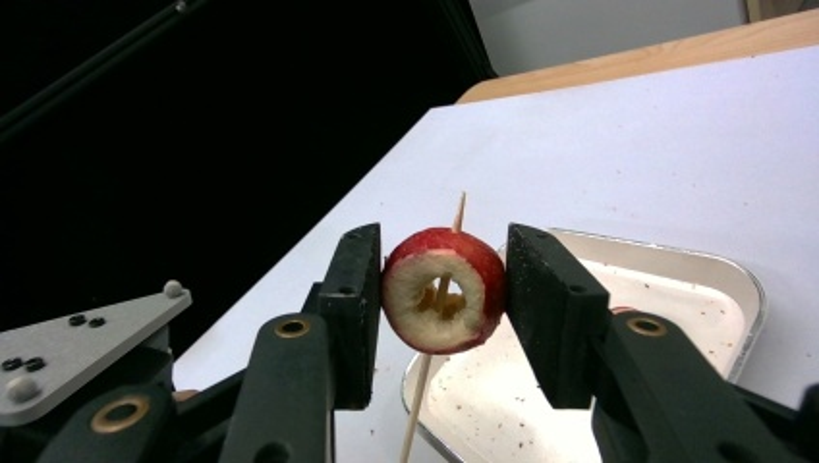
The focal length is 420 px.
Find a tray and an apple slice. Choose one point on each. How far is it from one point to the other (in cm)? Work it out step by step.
Tray: at (487, 417), depth ≈ 22.6 cm
Apple slice: at (441, 255), depth ≈ 8.3 cm
Offset in the image plane ≈ 10.3 cm
Depth offset = 22.6 - 8.3 = 14.3 cm
Total distance = √(offset in the image plane² + depth offset²) = √(10.3² + 14.3²) = 17.6 cm
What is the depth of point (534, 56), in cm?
161.2
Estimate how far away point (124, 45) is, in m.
1.031
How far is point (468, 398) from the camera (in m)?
0.242
